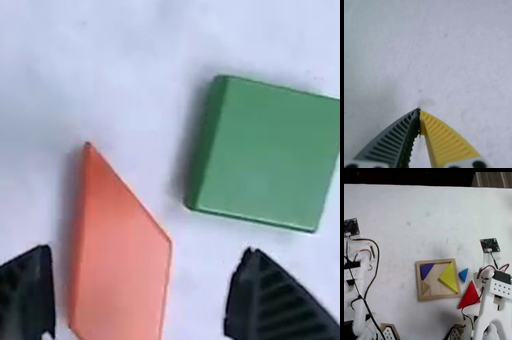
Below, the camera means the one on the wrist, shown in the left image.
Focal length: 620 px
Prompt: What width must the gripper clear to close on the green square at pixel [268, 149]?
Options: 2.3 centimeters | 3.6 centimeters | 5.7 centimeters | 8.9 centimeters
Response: 3.6 centimeters

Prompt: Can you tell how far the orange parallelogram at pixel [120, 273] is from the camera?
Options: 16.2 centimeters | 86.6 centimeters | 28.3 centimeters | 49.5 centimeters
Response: 16.2 centimeters

